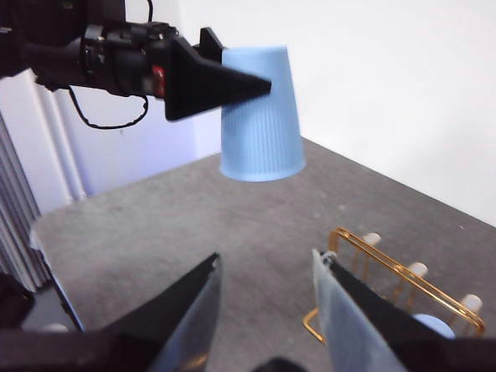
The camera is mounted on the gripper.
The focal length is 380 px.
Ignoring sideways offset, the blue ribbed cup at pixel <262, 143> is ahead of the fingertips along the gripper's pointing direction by 202 millimetres.
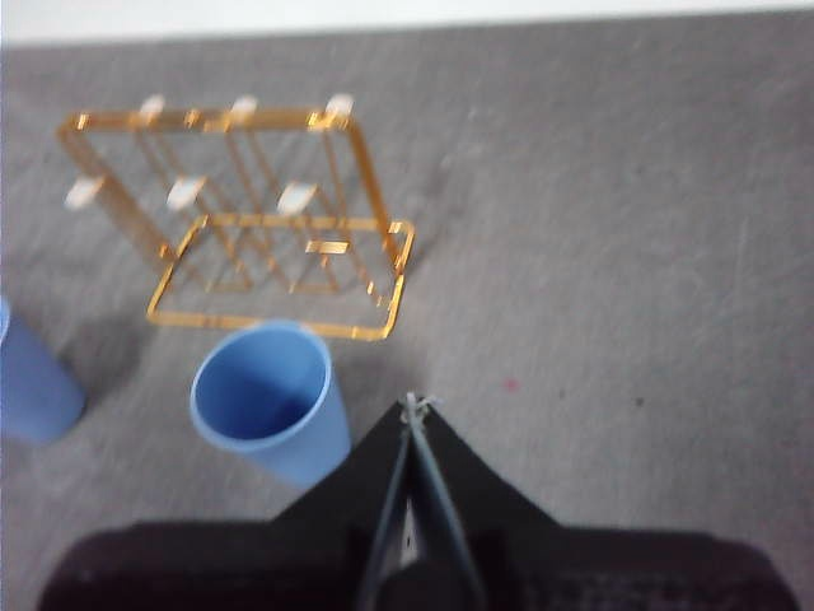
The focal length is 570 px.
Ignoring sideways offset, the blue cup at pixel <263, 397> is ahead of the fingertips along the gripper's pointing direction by 244 millimetres.
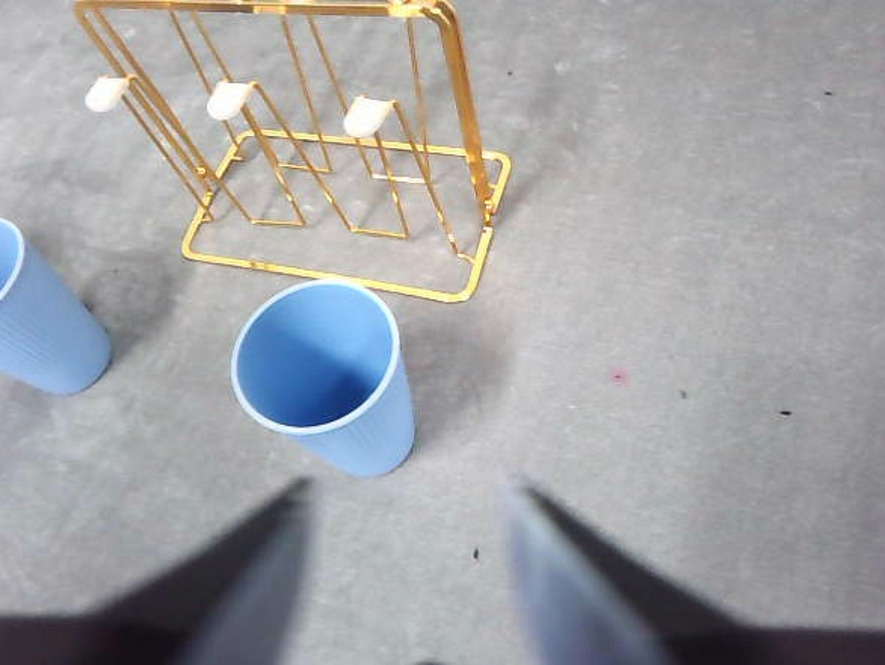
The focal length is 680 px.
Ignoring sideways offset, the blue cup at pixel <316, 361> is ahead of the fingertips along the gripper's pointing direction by 260 millimetres.
